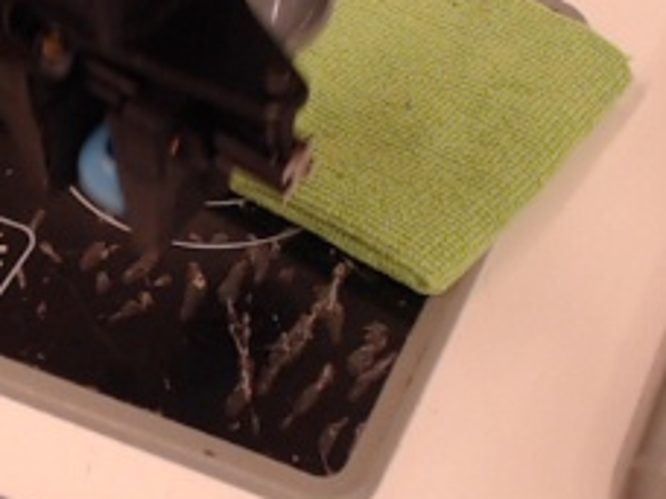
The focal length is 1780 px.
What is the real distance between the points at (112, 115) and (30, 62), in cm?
4.3
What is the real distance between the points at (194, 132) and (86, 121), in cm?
5.4
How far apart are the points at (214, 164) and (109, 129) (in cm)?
3.5
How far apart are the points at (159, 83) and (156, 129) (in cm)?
1.5
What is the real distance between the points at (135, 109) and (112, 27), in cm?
2.3
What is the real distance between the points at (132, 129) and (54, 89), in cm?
3.7
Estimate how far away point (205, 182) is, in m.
0.406
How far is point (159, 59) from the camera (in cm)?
35.6
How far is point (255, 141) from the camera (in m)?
0.364
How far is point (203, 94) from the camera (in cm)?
36.6
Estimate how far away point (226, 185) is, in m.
0.410
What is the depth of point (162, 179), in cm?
37.6
